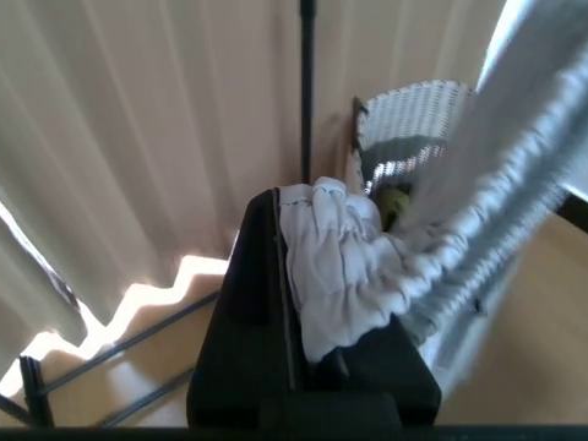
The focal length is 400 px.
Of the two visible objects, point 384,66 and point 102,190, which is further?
point 384,66

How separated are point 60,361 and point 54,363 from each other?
1.6 cm

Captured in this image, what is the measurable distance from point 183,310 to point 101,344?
0.761 feet

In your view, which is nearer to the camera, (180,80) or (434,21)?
(180,80)

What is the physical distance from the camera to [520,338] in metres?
1.056

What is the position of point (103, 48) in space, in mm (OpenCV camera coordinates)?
(-329, -298, 668)

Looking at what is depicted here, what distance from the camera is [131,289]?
1084 mm

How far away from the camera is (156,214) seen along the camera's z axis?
0.957m

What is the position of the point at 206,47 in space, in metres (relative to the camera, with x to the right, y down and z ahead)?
(-0.172, -0.341, 0.776)

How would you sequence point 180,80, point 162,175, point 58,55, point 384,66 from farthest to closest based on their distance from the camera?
point 384,66 → point 162,175 → point 180,80 → point 58,55

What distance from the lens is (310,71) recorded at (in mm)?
707

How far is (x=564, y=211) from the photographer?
52.11 inches

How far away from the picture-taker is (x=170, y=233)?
103.2 centimetres

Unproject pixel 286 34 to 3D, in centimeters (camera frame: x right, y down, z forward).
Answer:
(-1.7, -39.2, 84.7)

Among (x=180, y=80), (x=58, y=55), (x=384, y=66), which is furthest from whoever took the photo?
(x=384, y=66)

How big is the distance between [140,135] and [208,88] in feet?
0.567

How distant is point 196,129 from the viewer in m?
0.841

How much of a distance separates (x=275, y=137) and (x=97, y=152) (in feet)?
1.427

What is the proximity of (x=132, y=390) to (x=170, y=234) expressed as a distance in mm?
398

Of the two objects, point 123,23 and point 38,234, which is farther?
point 38,234

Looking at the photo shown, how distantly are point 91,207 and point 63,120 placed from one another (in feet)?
0.719

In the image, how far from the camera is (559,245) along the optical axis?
125.0 centimetres

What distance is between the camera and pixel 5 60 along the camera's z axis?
0.590 m
